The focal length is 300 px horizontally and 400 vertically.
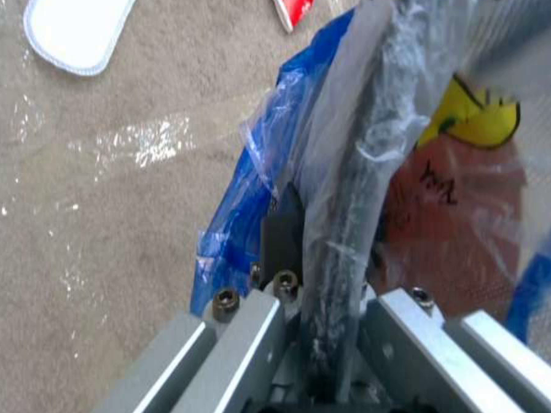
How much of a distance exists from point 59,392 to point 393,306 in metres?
0.36

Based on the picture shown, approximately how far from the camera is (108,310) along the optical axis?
0.34 m

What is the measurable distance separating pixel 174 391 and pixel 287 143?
3.88 inches

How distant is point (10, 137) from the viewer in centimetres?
30.3

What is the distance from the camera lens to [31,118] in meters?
0.32

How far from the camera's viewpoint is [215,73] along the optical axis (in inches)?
17.78

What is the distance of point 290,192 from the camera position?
0.448 ft

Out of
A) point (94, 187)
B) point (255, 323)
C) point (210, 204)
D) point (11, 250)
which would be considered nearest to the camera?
point (255, 323)

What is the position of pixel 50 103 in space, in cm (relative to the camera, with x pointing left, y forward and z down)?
(24.8, 32.7, -8.5)

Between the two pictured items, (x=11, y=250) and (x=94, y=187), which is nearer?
(x=11, y=250)

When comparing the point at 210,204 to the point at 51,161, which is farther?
the point at 210,204

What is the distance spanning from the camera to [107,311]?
0.34 meters

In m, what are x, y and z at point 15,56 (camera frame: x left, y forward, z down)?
(0.275, 0.313, -0.119)

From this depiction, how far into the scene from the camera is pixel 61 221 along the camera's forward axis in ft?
1.06

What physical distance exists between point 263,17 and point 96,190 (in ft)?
1.12

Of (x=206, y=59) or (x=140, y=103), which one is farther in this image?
(x=206, y=59)

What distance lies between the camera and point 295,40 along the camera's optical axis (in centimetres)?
55.4

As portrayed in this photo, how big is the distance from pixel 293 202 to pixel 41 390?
327 millimetres

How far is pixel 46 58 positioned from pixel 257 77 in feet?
0.93

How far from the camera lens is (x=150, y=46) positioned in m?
0.40

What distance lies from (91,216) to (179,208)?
10.2 cm

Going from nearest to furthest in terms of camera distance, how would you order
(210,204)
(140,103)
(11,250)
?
(11,250) → (140,103) → (210,204)

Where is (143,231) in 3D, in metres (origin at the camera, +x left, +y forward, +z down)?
(0.163, 0.370, 0.023)
